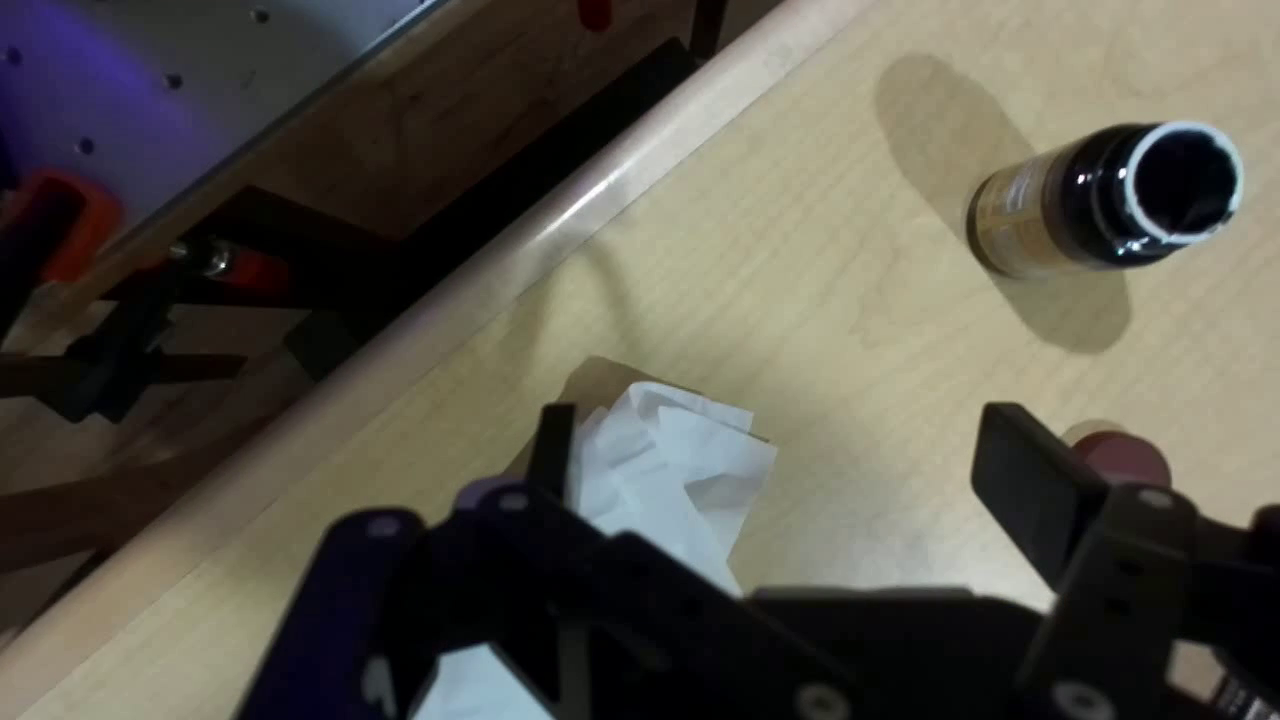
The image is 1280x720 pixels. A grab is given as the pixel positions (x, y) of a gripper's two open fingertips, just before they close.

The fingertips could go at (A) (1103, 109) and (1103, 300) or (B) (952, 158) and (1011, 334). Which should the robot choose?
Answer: A

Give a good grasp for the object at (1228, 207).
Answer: [[1087, 104], [1123, 302]]

